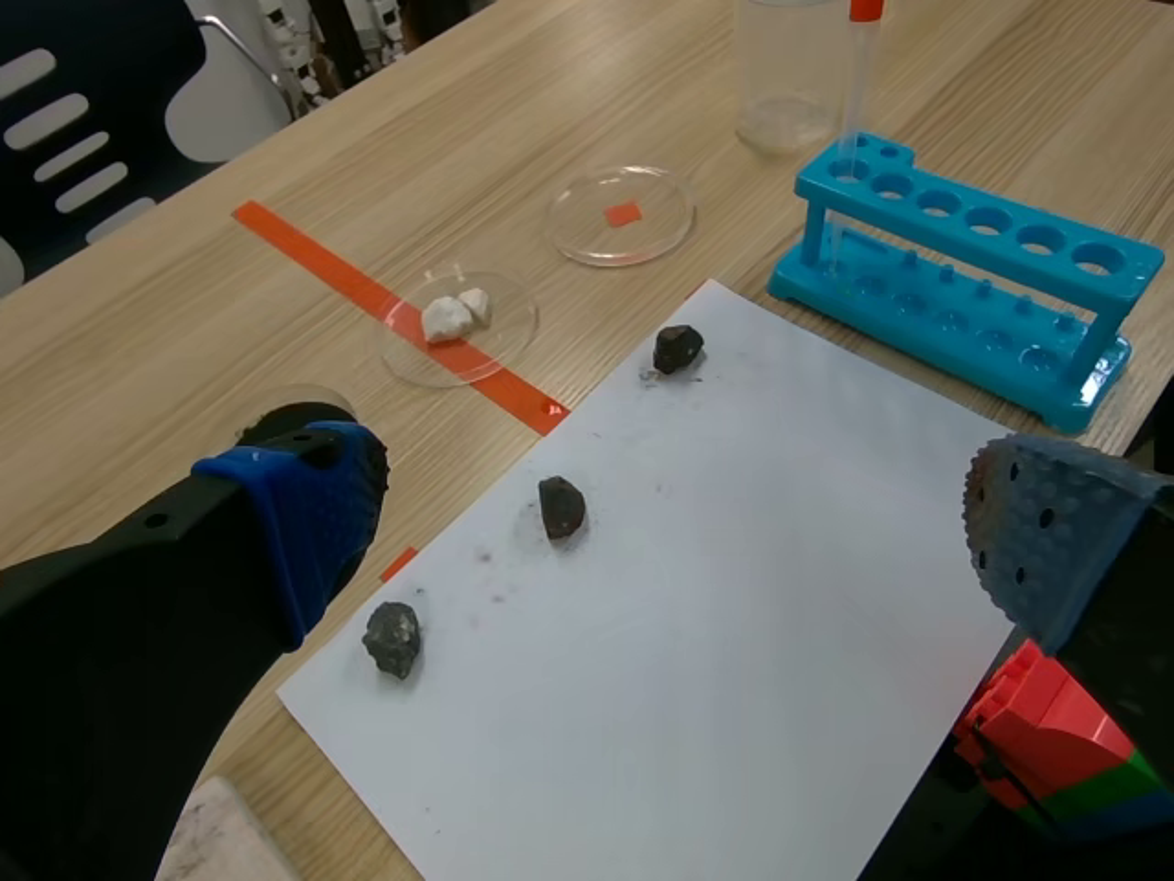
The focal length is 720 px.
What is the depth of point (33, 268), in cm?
97.4
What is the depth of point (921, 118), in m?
0.470
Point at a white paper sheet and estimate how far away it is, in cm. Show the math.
Pixel: (710, 689)
Opposite edges: (528, 456), (883, 835)
Size in pixels = √((883 - 528)² + (835 - 456)²) = 519 px
Real size ≈ 21.1 cm
Depth = focal length × real size / size in pixels = 720 × 21.1 / 519 = 29.3 cm
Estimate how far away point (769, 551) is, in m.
0.306
